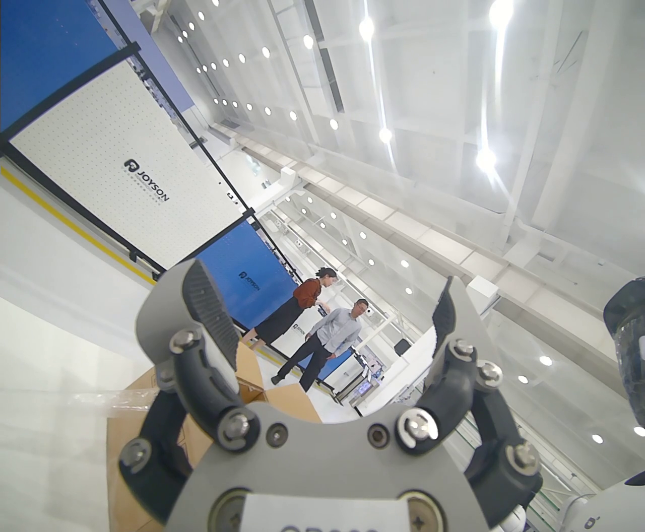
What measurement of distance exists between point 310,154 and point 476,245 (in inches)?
289.49

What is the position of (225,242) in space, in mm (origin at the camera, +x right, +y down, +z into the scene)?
(-1110, -256, 2588)

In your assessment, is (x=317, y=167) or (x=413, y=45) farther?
(x=317, y=167)

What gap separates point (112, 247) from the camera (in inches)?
77.42

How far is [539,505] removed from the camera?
5.489 meters

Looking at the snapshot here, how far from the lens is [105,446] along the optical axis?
36.3cm

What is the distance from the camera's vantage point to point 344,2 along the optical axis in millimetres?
5693

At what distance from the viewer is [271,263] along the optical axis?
3078 millimetres

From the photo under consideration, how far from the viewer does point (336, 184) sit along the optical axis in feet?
32.647

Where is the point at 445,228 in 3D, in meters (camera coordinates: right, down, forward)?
(3.954, -1.272, 8.109)

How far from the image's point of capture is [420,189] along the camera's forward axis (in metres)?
7.980

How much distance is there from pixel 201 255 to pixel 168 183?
2.595ft

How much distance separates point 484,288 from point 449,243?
1.748 metres

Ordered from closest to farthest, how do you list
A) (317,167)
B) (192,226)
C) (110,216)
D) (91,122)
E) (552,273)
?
(91,122) < (110,216) < (192,226) < (552,273) < (317,167)

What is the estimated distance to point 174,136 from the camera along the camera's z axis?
1850 mm

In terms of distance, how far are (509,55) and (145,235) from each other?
23.027 ft

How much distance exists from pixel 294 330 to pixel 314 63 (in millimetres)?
8119

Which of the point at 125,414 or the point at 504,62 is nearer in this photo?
the point at 125,414

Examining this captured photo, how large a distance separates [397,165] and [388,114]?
1711 millimetres

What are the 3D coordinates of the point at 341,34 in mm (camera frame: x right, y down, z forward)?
(350, -6463, 6378)

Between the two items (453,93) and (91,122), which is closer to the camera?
(91,122)

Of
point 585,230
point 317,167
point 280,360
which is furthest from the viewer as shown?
point 317,167

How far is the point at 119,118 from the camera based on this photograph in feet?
5.251
